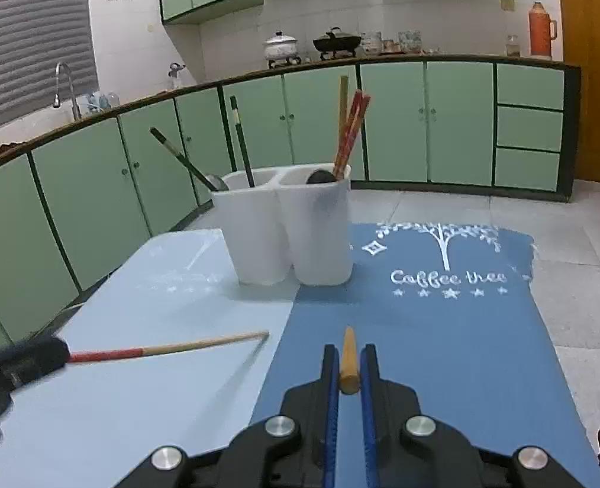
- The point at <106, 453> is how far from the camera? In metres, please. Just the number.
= 0.24
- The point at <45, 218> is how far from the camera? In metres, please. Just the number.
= 1.26
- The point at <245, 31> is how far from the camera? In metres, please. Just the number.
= 2.47
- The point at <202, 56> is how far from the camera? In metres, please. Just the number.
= 2.70
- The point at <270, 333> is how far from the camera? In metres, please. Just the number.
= 0.35
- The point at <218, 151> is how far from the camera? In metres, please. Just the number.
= 2.29
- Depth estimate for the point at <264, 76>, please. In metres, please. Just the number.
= 2.05
